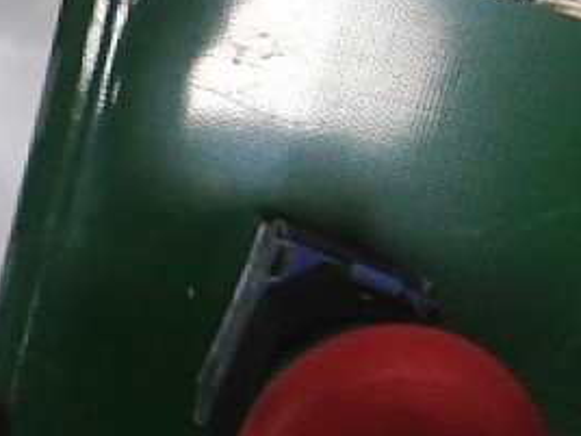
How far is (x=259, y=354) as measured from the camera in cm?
18.6

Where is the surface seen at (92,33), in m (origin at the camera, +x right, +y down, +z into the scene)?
(-0.034, -0.032, 0.184)

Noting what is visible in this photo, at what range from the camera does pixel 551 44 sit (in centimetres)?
19.3

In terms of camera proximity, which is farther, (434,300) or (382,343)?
(434,300)

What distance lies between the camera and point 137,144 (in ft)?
0.610

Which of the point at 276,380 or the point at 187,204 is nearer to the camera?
the point at 276,380

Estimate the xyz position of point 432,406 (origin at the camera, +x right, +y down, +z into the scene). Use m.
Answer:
(0.017, 0.023, 0.128)

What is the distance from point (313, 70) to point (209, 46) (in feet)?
0.062

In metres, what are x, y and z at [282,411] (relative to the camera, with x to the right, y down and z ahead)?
(-0.001, 0.024, 0.130)

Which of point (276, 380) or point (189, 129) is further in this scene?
point (189, 129)

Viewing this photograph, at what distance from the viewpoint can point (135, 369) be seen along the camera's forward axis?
7.60 inches

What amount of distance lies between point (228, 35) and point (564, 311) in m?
0.082

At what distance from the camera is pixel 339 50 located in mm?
188

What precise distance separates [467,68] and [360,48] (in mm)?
20

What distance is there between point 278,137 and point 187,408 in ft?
0.172

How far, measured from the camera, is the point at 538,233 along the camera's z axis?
198 mm

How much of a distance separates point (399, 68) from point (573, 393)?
0.072 m

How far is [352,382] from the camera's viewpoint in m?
0.128

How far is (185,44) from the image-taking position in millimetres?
184

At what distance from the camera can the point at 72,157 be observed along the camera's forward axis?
18.6 cm

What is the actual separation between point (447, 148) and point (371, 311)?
0.034 m
